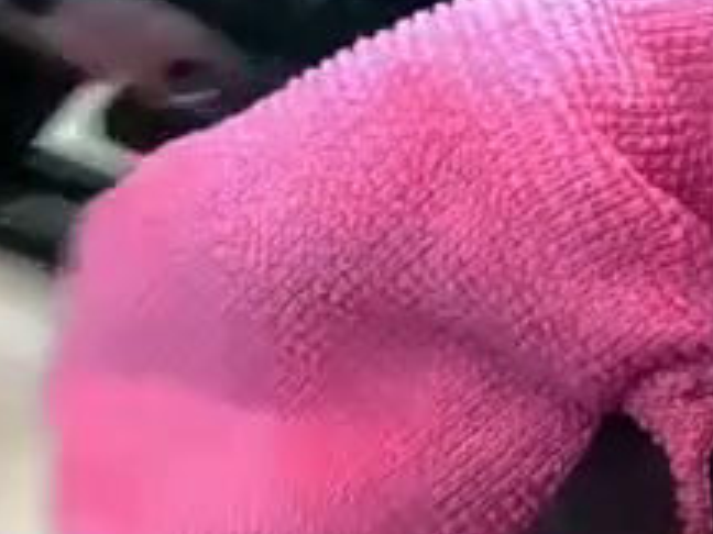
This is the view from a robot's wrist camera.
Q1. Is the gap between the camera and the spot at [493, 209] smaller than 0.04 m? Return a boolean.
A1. False

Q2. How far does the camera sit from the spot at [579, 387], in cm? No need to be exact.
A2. 9

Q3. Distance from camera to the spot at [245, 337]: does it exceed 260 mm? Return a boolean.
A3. False

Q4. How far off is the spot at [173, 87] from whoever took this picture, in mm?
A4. 146

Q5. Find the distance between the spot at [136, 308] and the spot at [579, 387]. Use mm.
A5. 47

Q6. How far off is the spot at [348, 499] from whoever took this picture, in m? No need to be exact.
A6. 0.10

